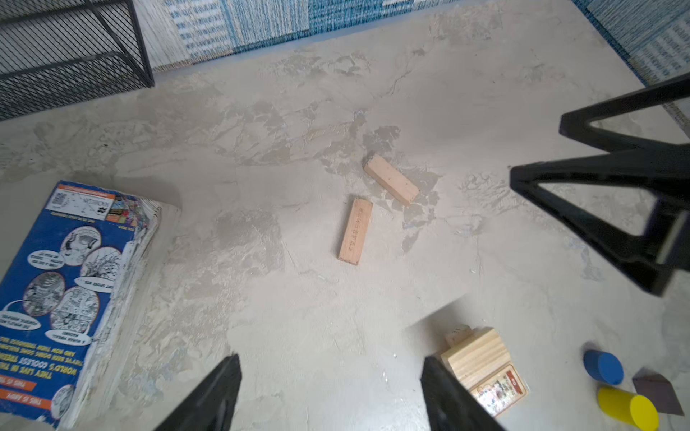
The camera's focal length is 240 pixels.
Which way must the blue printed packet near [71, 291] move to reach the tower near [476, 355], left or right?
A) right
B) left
A
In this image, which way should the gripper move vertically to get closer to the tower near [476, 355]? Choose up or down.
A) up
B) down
B
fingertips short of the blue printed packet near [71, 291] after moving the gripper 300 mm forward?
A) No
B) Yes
A
